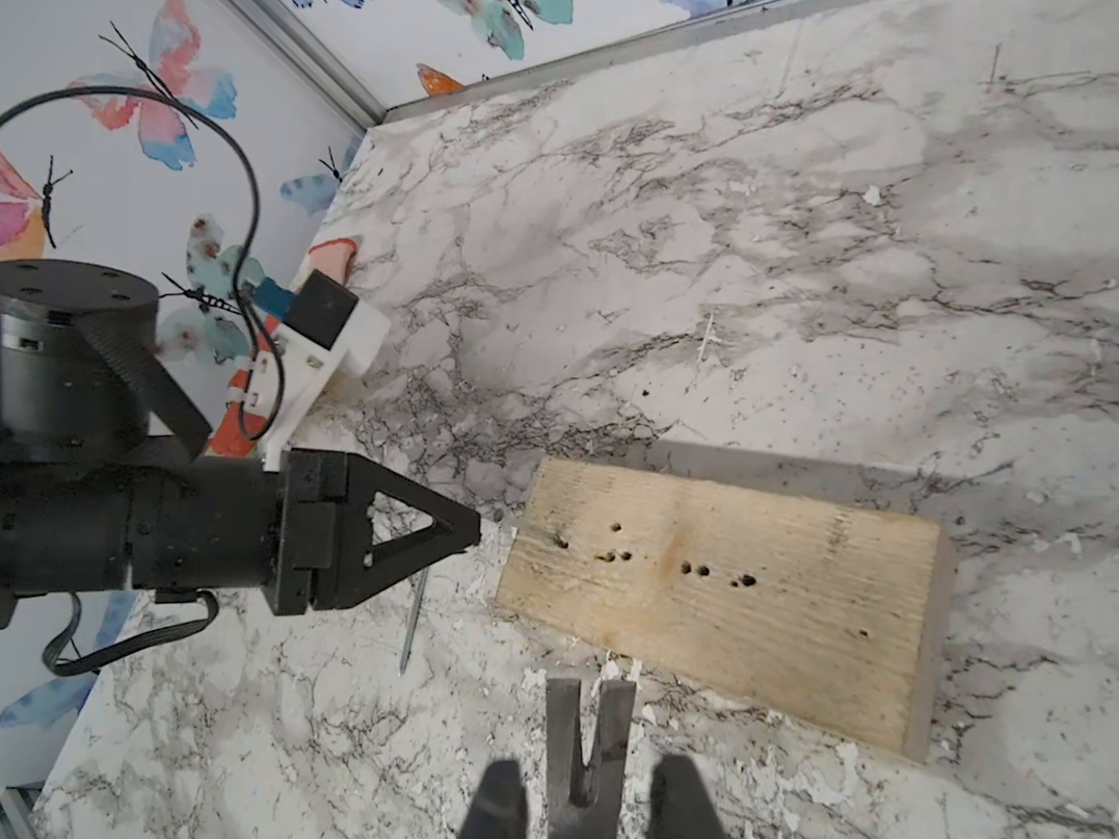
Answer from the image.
Q: how long is the wooden board
A: Best guess, 19.7 centimetres.
Q: distance from camera to the wooden board?
A: Approximately 28.2 centimetres.
